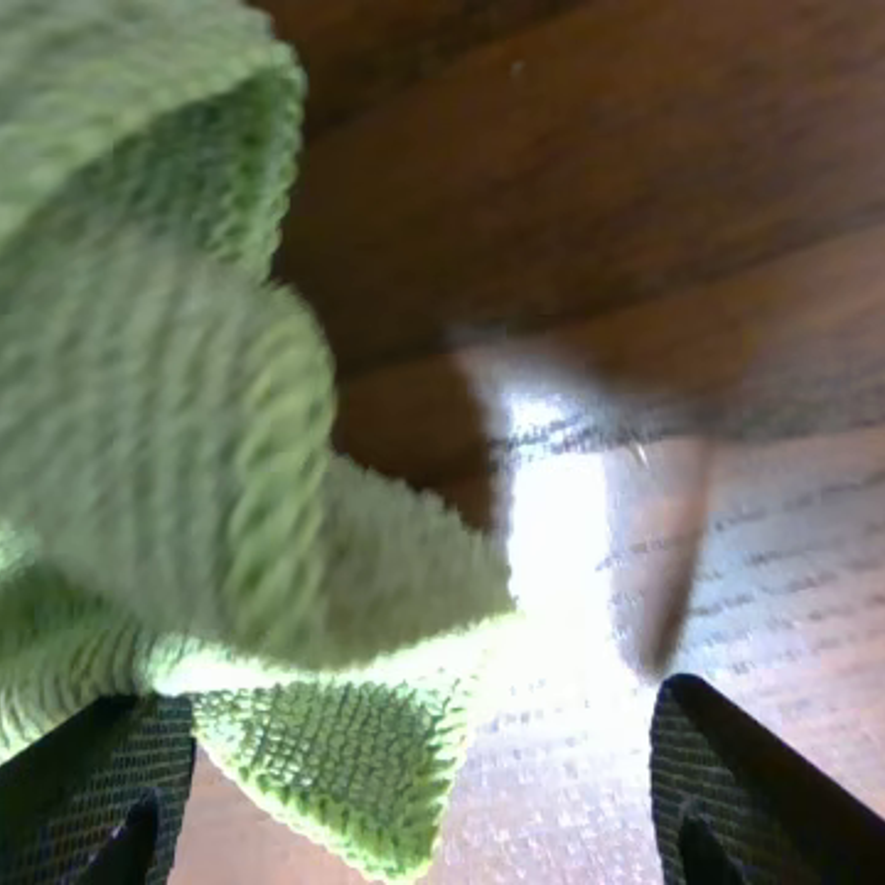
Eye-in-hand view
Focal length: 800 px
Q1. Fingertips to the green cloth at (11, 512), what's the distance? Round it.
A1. I estimate 5 cm.

